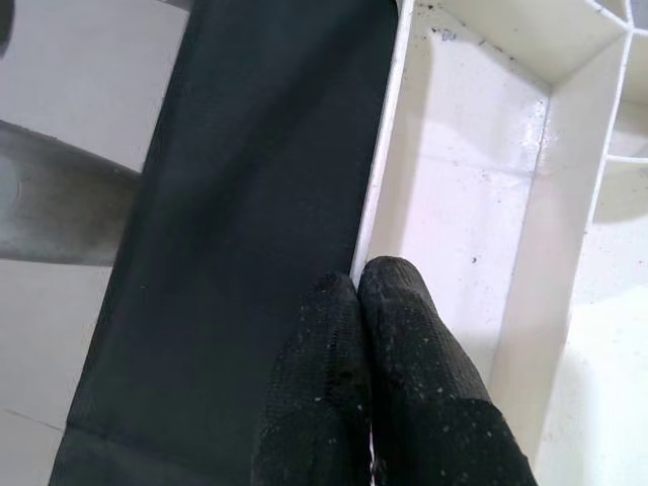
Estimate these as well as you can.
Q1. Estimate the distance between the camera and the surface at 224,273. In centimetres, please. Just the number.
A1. 15.0

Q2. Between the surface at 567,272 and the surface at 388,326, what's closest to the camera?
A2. surface at 388,326

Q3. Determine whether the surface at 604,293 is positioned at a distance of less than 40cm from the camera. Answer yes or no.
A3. yes

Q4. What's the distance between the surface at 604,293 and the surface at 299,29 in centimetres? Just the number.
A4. 15.1

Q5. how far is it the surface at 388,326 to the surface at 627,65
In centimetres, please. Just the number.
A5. 13.6

